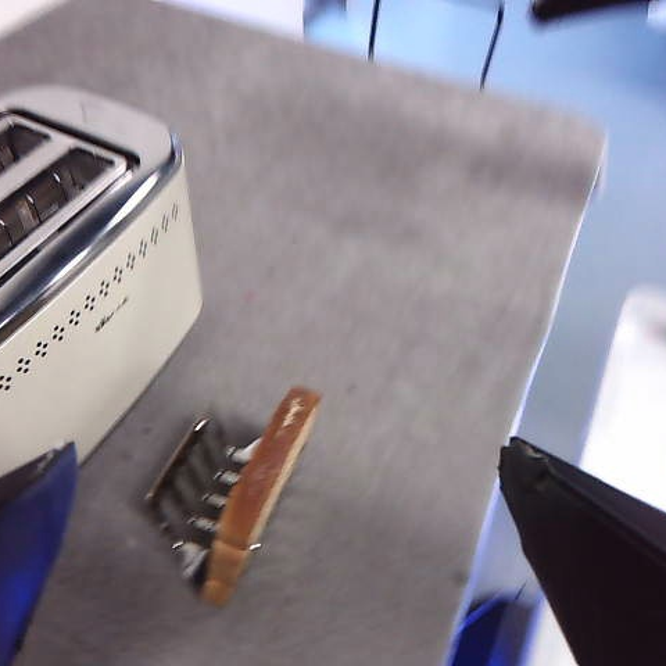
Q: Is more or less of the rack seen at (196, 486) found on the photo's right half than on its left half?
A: less
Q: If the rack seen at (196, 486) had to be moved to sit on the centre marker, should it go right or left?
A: right
